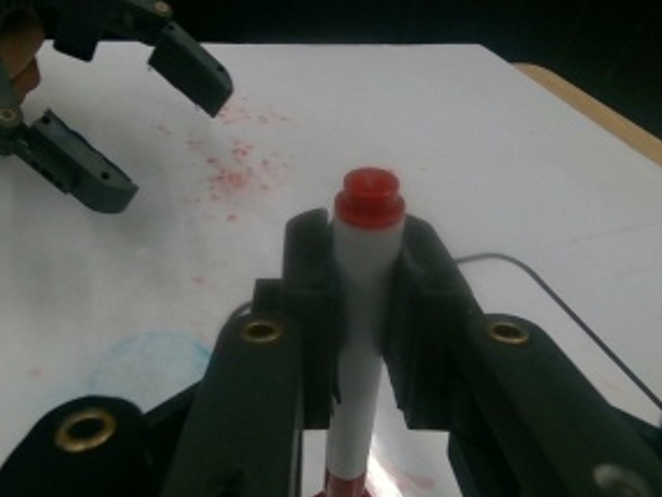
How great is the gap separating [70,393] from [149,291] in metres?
0.052

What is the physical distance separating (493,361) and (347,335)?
3.3 centimetres

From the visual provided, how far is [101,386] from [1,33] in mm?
145

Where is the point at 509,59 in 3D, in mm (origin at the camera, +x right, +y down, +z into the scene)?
(506, -537, 1435)

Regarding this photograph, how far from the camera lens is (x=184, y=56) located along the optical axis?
0.702 ft

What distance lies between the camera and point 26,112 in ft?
0.923

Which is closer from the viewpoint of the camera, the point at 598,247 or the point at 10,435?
the point at 10,435

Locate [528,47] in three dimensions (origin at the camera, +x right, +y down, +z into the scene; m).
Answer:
(0.539, -0.550, 1.385)

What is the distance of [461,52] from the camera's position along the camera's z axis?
49.9cm

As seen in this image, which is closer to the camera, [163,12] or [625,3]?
[163,12]

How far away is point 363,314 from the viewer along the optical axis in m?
0.091

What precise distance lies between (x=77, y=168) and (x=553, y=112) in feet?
1.280

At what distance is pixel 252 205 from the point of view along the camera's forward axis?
26.1 cm

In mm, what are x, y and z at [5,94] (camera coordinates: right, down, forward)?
(-108, -51, 162)

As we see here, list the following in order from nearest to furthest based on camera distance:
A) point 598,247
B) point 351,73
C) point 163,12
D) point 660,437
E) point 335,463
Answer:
1. point 660,437
2. point 335,463
3. point 163,12
4. point 598,247
5. point 351,73

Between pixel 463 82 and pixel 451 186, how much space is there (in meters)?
0.173

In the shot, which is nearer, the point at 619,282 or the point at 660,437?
the point at 660,437

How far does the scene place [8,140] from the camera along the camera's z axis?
0.163 meters

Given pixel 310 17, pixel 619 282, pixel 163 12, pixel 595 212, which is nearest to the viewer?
pixel 163 12

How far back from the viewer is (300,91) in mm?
370

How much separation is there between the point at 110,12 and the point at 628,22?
1.402m

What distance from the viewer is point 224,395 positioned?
0.059 meters

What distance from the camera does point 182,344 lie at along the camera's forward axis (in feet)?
0.625
